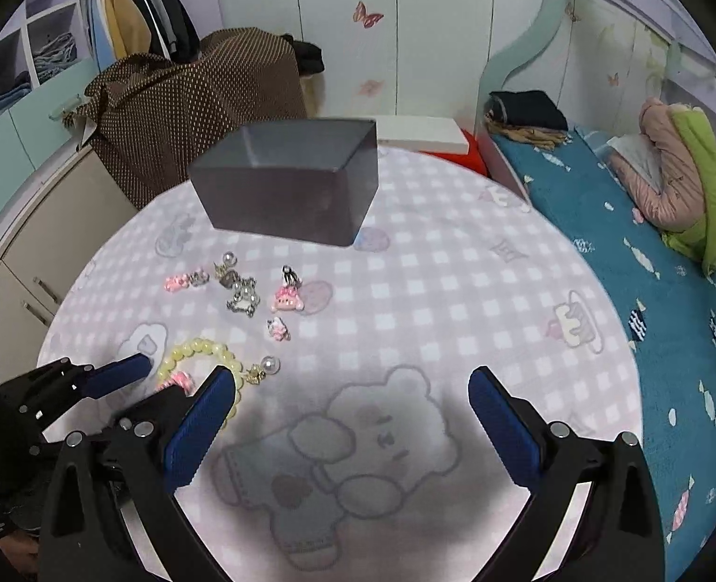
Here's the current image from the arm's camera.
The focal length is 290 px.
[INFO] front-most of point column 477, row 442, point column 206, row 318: Point column 477, row 442
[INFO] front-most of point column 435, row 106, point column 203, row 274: Point column 203, row 274
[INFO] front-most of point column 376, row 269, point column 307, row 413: Point column 307, row 413
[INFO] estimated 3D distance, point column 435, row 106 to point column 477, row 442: 1357 millimeters
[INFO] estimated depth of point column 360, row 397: 153 millimeters
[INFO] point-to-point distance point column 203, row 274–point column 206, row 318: 47 millimeters
